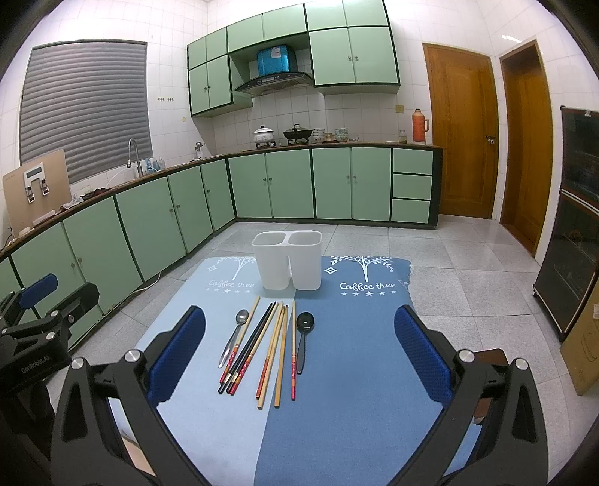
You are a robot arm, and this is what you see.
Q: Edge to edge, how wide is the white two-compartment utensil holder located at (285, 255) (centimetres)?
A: roughly 14.3 cm
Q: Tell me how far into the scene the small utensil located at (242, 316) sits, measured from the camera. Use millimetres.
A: roughly 457 mm
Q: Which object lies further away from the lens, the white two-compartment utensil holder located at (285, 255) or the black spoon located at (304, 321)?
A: the white two-compartment utensil holder
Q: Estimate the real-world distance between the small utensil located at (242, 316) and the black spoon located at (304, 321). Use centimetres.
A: roughly 13.4 cm
